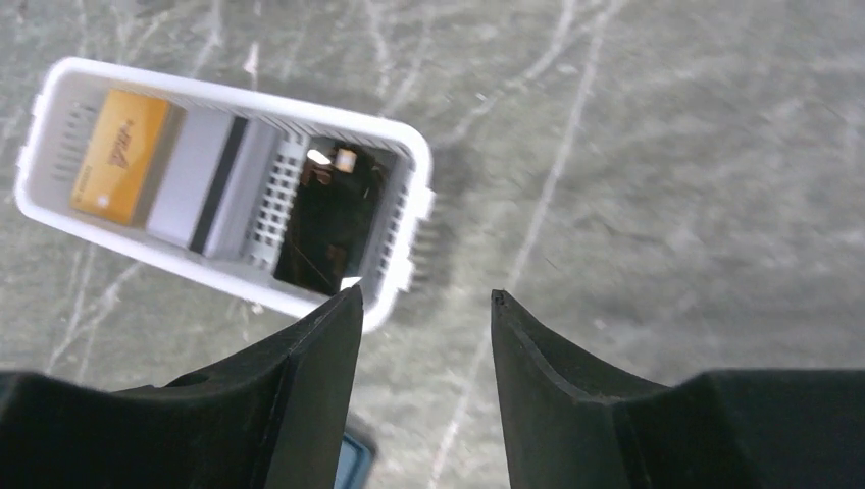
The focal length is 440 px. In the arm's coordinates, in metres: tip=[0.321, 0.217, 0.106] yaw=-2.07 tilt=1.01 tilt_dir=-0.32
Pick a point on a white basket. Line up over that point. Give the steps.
White basket: pixel (82, 78)
Where the gripper would land: (481, 296)
Gap right in the picture ~ -0.256 m
Gap up in the picture ~ 0.142 m
Picture right, in the arm's axes = (cos(yaw), sin(yaw)) = (cos(-2.07), sin(-2.07)) = (-0.479, -0.878)
Picture up, in the arm's axes = (-sin(yaw), cos(yaw)) = (0.878, -0.479)
Move = gap right * picture right + gap up * picture up = -0.256 * (-0.479, -0.878) + 0.142 * (0.878, -0.479) = (0.247, 0.157) m
Goal = tip + move = (0.321, 0.217) + (0.247, 0.157) = (0.568, 0.374) m
Distance to move = sqrt(0.247**2 + 0.157**2) = 0.293 m
Already lined up (within 0.02 m)? 0.293 >= 0.02, so no
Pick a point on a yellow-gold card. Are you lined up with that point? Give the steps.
Yellow-gold card: pixel (128, 145)
Where the gripper would land: (481, 296)
Gap right in the picture ~ -0.230 m
Gap up in the picture ~ 0.099 m
Picture right, in the arm's axes = (cos(yaw), sin(yaw)) = (cos(-2.07), sin(-2.07)) = (-0.479, -0.878)
Picture up, in the arm's axes = (-sin(yaw), cos(yaw)) = (0.878, -0.479)
Move = gap right * picture right + gap up * picture up = -0.230 * (-0.479, -0.878) + 0.099 * (0.878, -0.479) = (0.197, 0.155) m
Goal = tip + move = (0.321, 0.217) + (0.197, 0.155) = (0.518, 0.372) m
Distance to move = sqrt(0.197**2 + 0.155**2) = 0.251 m
Lined up (within 0.02 m)? 0.251 >= 0.02, so no
